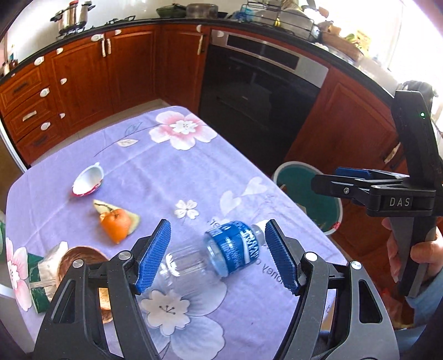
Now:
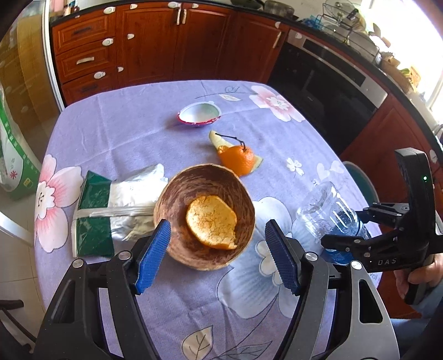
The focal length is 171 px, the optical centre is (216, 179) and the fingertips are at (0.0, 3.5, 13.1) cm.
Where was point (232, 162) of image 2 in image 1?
[109, 230]
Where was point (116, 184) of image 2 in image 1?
[40, 263]
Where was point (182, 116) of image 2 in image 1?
[74, 188]
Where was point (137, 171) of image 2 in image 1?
[50, 251]
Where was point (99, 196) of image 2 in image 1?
[35, 273]
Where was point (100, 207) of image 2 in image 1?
[37, 281]
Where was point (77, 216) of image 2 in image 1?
[30, 287]
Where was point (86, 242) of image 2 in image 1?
[39, 304]
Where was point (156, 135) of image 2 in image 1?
[62, 211]
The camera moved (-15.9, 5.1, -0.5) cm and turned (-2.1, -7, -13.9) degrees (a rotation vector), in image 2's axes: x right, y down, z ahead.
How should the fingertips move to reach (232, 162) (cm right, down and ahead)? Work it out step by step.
Same point in image 1: (109, 230)
Lens distortion: too large to triangulate
Depth ~ 22.0 cm
Right of the camera = (x - centre x) * depth / focal length = (232 - 216) * 22.0 / 171 = 2.1 cm
Down from the camera = (y - centre y) * depth / focal length = (162 - 179) * 22.0 / 171 = -2.2 cm
Offset = (right, down, depth) - fingertips = (2.1, -2.2, 22.0) - (0.0, 3.5, 13.1) = (2.1, -5.7, 8.9) cm
Between the fingers? no
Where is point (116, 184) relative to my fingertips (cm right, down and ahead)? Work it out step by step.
Same point in image 1: (40, 263)
Lens distortion: too large to triangulate
Depth ~ 16.1 cm
Right of the camera ~ -10.7 cm
Down from the camera ~ 0.5 cm
Offset = (right, down, depth) - fingertips = (-10.7, 0.5, 16.1) - (0.0, 3.5, 13.1) = (-10.7, -3.0, 3.0) cm
Between the fingers? no
